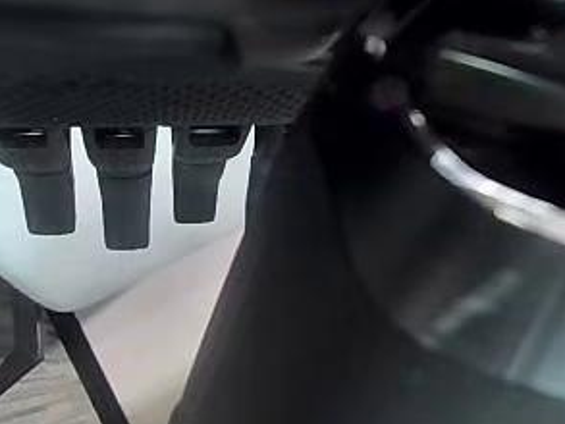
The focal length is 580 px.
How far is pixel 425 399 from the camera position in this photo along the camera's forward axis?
66 mm

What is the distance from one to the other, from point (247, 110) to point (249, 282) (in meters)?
0.029

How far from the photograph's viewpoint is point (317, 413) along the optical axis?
0.071m

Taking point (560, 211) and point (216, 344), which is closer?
point (560, 211)

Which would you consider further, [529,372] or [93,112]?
[93,112]

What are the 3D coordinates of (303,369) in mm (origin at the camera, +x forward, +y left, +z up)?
(71, -2, -18)

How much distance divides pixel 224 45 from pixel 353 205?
22 millimetres

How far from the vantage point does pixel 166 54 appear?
0.061m

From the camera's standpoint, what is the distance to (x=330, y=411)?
0.070 m

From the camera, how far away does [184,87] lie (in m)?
0.081

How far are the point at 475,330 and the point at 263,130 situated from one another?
0.067 m

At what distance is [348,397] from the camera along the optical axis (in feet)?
0.225

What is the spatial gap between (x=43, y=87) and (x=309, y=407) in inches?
2.18

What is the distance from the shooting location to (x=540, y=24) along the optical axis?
6.5 centimetres

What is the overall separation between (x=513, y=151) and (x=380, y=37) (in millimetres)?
19

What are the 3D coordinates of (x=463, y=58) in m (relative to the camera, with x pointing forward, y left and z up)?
(0.064, -0.018, 0.016)

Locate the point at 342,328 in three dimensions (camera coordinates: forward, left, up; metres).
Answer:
(0.067, -0.006, -0.013)

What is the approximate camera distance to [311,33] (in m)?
0.061

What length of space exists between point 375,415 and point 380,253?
0.019 meters

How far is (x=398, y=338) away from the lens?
64 millimetres
